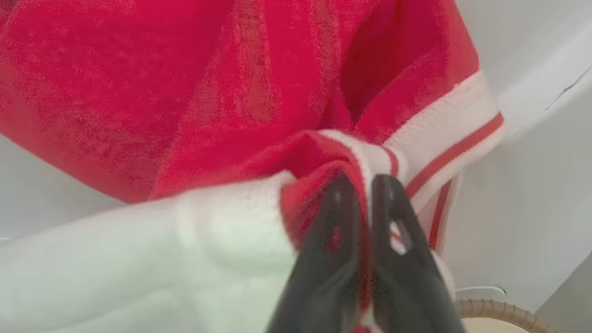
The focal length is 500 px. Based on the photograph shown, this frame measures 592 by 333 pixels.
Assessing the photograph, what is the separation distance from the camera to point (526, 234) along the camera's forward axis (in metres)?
0.307

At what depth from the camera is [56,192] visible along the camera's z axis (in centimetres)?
22.8

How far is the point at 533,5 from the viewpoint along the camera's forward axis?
7.33 inches

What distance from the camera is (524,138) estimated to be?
22.5 cm

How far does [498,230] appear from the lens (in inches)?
11.54

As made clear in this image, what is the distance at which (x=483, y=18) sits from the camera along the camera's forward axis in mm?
190

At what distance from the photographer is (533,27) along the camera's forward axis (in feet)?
0.638

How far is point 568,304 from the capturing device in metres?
0.483

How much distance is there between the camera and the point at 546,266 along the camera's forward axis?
1.177ft
